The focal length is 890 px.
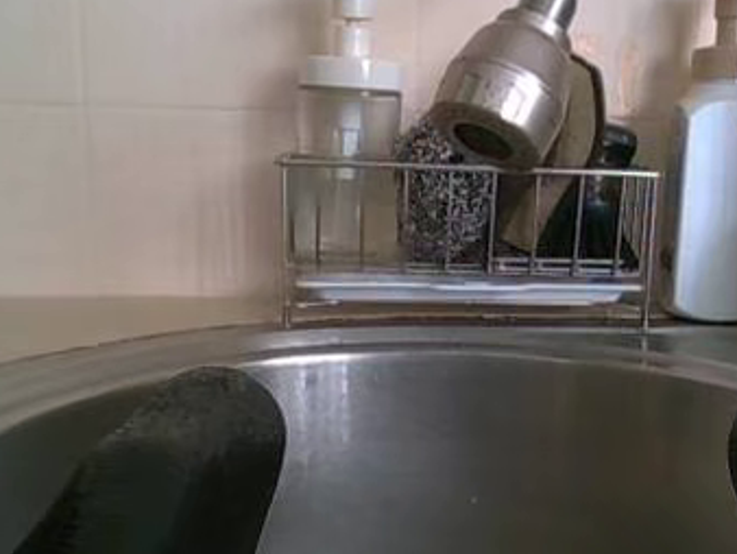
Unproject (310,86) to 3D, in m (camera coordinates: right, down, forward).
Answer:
(-0.029, -0.098, 0.463)

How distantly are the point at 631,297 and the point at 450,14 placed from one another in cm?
19.0

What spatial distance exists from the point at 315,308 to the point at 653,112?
0.23 meters

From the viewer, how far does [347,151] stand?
47.7 centimetres

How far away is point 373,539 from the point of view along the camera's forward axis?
43.5 cm

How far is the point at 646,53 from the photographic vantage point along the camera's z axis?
50.6cm

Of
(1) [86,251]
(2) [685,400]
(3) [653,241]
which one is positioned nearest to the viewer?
(2) [685,400]

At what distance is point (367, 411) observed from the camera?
17.13 inches

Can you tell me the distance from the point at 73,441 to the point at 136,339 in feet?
0.30

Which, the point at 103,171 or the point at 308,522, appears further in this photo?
the point at 103,171

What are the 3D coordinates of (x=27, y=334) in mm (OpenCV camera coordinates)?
(-169, 29, 456)

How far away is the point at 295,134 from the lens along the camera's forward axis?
0.52 m

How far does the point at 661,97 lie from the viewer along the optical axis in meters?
0.51

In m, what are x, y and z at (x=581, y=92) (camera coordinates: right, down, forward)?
(0.104, -0.090, 0.428)

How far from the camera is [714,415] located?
1.298ft

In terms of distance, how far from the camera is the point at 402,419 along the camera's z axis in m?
0.44

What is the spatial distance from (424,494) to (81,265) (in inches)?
9.58

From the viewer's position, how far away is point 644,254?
47.0 cm

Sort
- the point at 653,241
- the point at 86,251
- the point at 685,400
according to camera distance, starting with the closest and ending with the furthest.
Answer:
1. the point at 685,400
2. the point at 653,241
3. the point at 86,251

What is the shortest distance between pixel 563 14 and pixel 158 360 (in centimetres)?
23.4

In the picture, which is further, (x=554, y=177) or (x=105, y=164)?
(x=105, y=164)

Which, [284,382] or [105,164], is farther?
[105,164]

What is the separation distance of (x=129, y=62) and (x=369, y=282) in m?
0.19
